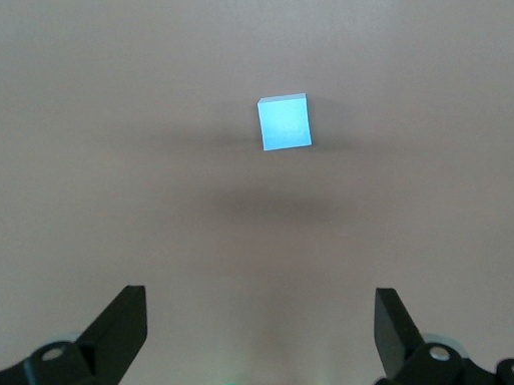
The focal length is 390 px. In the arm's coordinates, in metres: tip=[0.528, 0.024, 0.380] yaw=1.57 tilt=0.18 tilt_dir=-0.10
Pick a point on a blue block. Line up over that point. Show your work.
Blue block: at (282, 113)
Spot straight below the gripper: (282, 129)
Error right in the image ≈ 0.000 m
Error up in the image ≈ 0.019 m
Image right, in the arm's axes = (cos(yaw), sin(yaw)) = (cos(1.57), sin(1.57)) = (0.001, 1.000)
Image up, in the arm's axes = (-sin(yaw), cos(yaw)) = (-1.000, 0.001)
Move = error right × image right + error up × image up = 0.000 × (0.001, 1.000) + 0.019 × (-1.000, 0.001) = (-0.019, 0.000) m
Target = tip + move = (0.528, 0.024) + (-0.019, 0.000) = (0.509, 0.024) m
Length of the move = √((-0.019)² + 0.000²) = 0.019 m
Lined up to begin with (within 0.02 m)? 0.019 < 0.02, so yes
